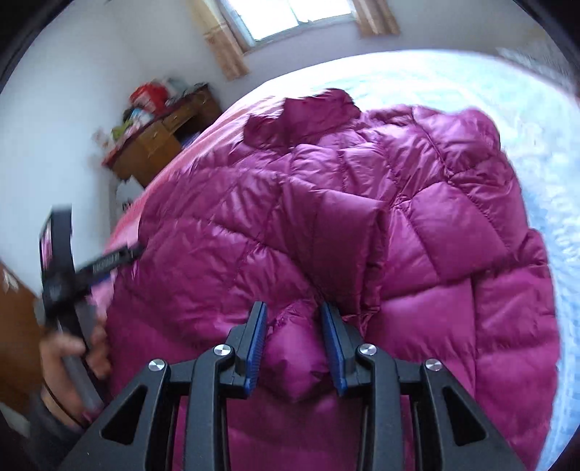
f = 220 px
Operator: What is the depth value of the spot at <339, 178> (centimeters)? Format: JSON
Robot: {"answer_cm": 16.9}
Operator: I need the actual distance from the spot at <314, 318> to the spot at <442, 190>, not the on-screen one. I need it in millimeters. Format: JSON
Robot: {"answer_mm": 115}
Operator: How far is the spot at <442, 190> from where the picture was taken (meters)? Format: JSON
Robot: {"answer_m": 0.118}
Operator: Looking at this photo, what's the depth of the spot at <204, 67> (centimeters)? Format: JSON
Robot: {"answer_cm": 154.2}
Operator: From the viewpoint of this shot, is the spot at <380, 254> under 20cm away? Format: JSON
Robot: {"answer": true}
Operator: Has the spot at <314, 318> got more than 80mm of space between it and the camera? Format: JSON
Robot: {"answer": true}
